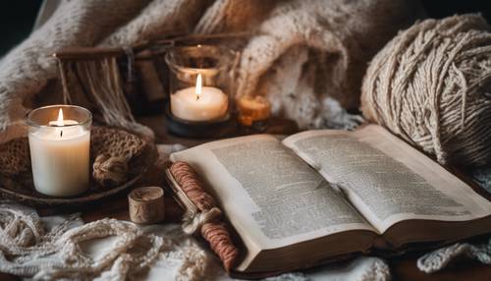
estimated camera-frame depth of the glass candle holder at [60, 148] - 34.6 in.
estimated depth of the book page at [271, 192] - 34.9 in.
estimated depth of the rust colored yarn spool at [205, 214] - 33.5 in.
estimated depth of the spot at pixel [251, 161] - 37.1 in.
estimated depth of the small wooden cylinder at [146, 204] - 34.3 in.
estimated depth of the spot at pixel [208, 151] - 38.0 in.
